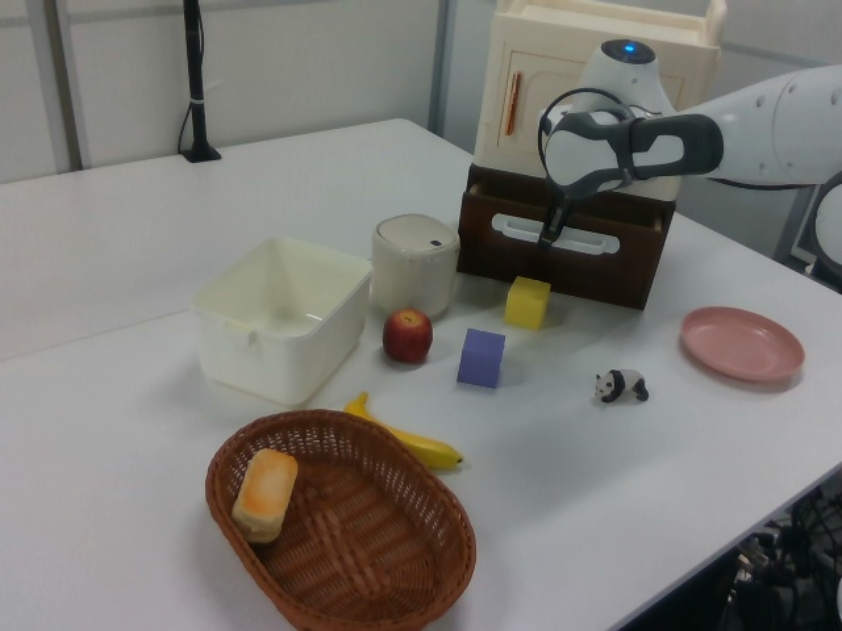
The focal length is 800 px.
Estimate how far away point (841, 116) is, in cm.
68.9
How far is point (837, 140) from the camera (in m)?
0.697
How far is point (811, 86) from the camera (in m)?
0.723
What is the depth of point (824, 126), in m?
0.703
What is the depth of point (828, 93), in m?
0.703
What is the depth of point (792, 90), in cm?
73.9
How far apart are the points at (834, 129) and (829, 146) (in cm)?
1.6
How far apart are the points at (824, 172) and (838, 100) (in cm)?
6.8
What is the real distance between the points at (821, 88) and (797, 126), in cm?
3.7
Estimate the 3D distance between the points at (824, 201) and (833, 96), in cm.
10.8
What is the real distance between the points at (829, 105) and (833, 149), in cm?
3.8
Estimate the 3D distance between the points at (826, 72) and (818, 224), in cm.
15.6
